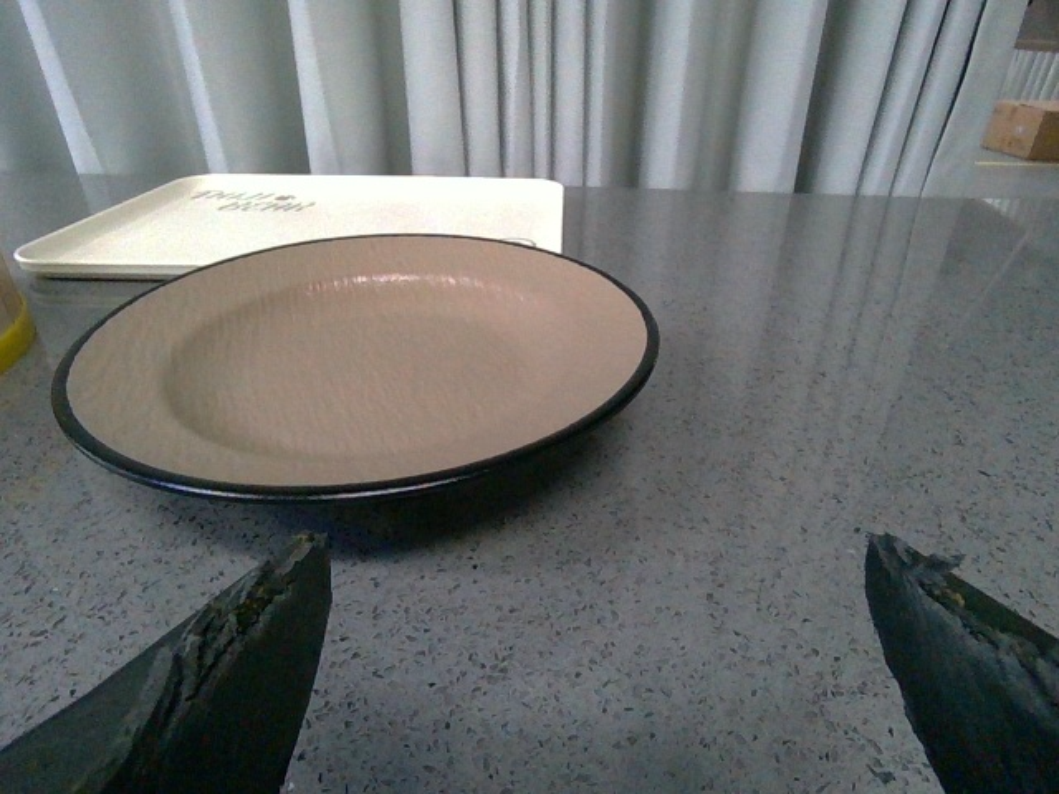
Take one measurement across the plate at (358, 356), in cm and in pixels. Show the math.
Physical span ≈ 21.2 cm
Edge pixels: (55, 379), (656, 355)
Apparent span = √((656 - 55)² + (379 - 355)²) = 601 px
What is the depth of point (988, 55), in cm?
58.8
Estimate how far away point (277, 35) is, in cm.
67.1
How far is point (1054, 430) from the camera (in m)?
0.292
